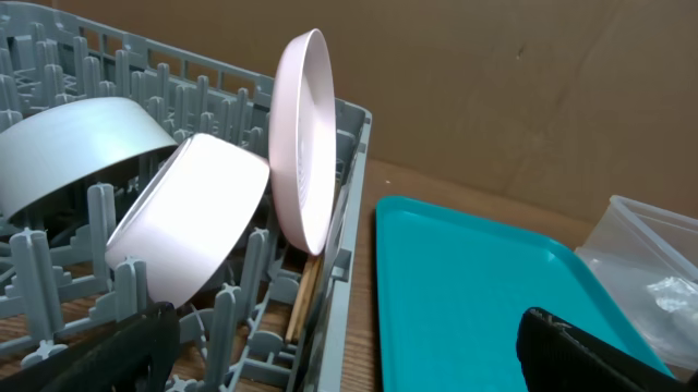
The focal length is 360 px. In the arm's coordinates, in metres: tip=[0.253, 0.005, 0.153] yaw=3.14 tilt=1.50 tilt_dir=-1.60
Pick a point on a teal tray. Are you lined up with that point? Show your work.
Teal tray: at (469, 268)
Going straight down, the gripper lands: below the image
Gap right in the image ≈ 0.198 m
Gap up in the image ≈ 0.253 m
Image right, in the arm's axes = (cos(yaw), sin(yaw)) = (cos(3.14), sin(3.14)) = (-1.000, 0.002)
Image up, in the arm's axes = (-sin(yaw), cos(yaw)) = (-0.002, -1.000)
Move = gap right × image right + gap up × image up = 0.198 × (-1.000, 0.002) + 0.253 × (-0.002, -1.000) = (-0.199, -0.253) m
New position = tip + move = (0.253, 0.005) + (-0.199, -0.253) = (0.054, -0.248) m
Length of the move = √((-0.199)² + (-0.253)²) = 0.322 m
Lined up (within 0.02 m)? 0.322 ≥ 0.02, so no
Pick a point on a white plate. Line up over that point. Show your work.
White plate: at (295, 200)
Going straight down, the gripper lands: below the image
Gap right in the image ≈ -0.021 m
Gap up in the image ≈ 0.129 m
Image right, in the arm's axes = (cos(yaw), sin(yaw)) = (cos(3.14), sin(3.14)) = (-1.000, 0.002)
Image up, in the arm's axes = (-sin(yaw), cos(yaw)) = (-0.002, -1.000)
Move = gap right × image right + gap up × image up = -0.021 × (-1.000, 0.002) + 0.129 × (-0.002, -1.000) = (0.021, -0.129) m
New position = tip + move = (0.253, 0.005) + (0.021, -0.129) = (0.274, -0.124) m
Length of the move = √(0.021² + (-0.129)²) = 0.131 m
Lined up before moving (within 0.02 m)? 0.131 ≥ 0.02, so no
